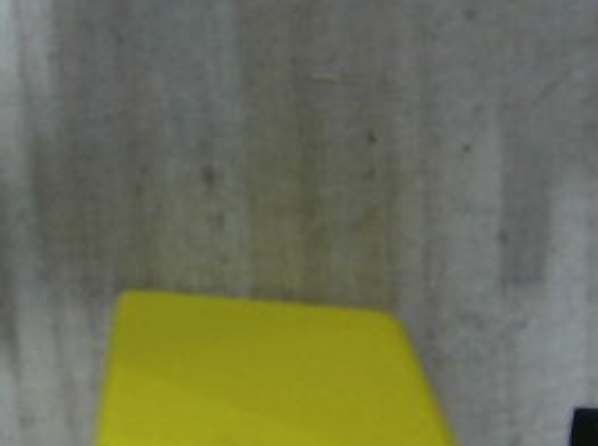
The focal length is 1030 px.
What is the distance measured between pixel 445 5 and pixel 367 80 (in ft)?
0.06

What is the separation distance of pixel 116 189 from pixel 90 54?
0.02 meters

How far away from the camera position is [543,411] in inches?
7.55

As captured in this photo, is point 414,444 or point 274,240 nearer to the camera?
point 414,444

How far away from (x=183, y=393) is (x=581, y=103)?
80 millimetres

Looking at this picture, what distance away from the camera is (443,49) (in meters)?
0.17

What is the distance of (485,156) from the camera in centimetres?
17.4

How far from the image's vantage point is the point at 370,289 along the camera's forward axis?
0.590ft

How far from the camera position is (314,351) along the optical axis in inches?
6.36

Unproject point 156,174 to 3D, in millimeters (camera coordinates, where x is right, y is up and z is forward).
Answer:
(-23, 8, 168)

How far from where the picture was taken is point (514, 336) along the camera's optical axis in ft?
0.61

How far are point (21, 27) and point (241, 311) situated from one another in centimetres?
5.8

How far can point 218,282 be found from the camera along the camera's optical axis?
17.6cm

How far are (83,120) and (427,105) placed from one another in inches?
2.19

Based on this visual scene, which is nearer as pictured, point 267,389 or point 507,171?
point 267,389

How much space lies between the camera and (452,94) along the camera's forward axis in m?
0.17

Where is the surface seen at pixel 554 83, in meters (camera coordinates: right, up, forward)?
(0.041, 0.023, 0.171)

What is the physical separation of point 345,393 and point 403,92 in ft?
0.16

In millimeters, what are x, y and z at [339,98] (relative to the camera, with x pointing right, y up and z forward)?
(6, 20, 167)

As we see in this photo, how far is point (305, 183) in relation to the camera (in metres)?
0.17
